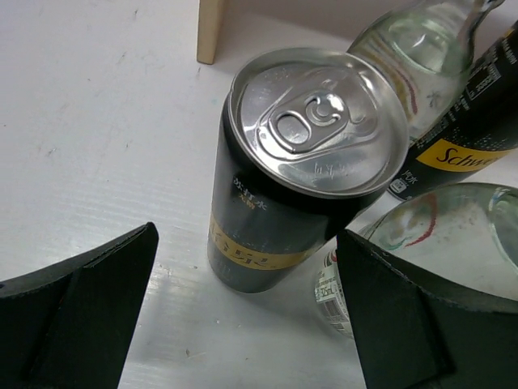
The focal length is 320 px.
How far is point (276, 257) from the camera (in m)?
0.130
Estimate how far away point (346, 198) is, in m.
0.086
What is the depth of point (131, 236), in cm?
12.7
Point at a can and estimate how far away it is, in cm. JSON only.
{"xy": [313, 139], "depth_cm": 8.6}
